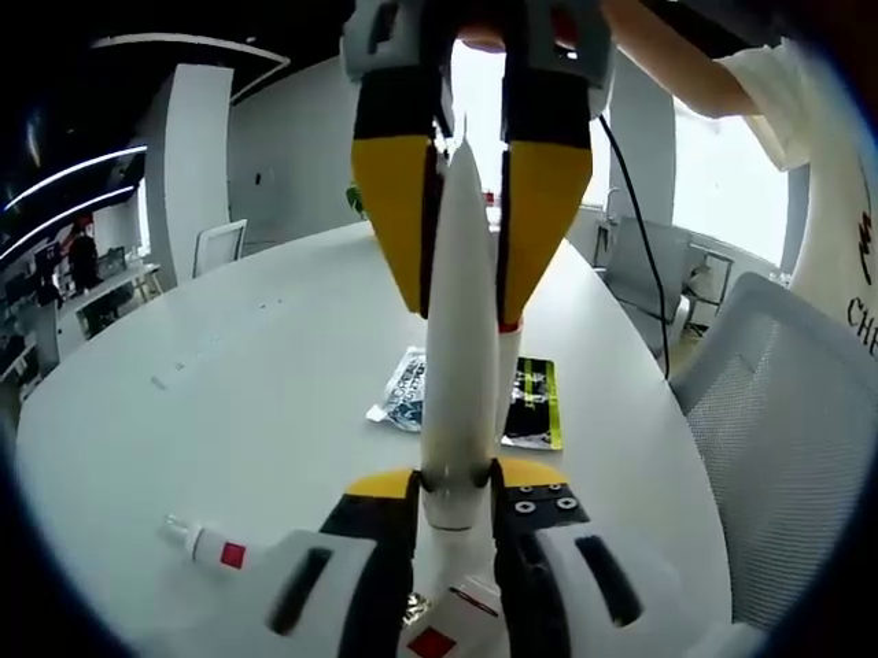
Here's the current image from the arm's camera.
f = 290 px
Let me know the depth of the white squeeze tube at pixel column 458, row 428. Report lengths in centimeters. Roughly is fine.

9 centimeters

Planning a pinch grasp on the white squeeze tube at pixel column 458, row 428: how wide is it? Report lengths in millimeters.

19 millimeters

